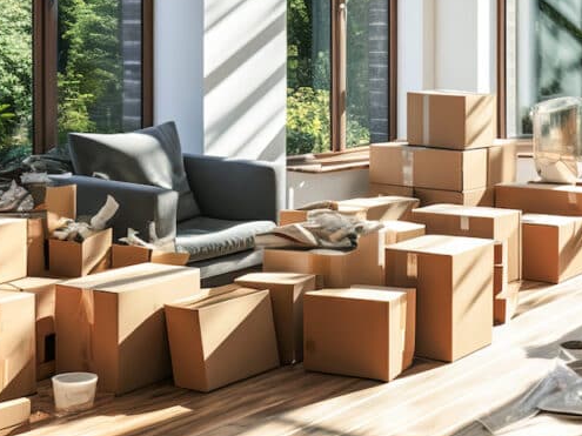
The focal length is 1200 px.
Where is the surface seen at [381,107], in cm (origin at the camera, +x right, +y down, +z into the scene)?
(62, -75, 812)

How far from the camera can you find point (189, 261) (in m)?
5.48

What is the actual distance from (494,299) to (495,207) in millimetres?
1422

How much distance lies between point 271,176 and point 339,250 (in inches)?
38.0

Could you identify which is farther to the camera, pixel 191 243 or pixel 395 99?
pixel 395 99

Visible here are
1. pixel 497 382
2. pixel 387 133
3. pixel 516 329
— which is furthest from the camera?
pixel 387 133

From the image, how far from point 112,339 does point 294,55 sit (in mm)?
3227

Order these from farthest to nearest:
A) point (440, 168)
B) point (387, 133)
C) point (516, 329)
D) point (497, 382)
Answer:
point (387, 133) > point (440, 168) > point (516, 329) > point (497, 382)

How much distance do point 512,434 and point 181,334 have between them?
1.33 meters

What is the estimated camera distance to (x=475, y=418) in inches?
168

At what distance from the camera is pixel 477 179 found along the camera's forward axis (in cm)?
682

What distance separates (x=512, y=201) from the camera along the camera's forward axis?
6901 millimetres

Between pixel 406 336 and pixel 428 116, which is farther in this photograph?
pixel 428 116

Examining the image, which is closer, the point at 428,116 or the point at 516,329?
the point at 516,329

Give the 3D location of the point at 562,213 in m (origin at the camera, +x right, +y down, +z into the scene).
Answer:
(1.58, -0.02, 6.86)

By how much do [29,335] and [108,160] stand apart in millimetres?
1390

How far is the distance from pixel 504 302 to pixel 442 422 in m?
1.55

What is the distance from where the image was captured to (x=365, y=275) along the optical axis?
5.20 metres

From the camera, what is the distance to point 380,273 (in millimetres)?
5199

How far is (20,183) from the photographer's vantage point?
5.53 metres

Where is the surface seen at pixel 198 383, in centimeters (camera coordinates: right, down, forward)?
(-35, 63, 464)

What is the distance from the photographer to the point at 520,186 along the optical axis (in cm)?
693

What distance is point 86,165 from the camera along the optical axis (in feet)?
18.7
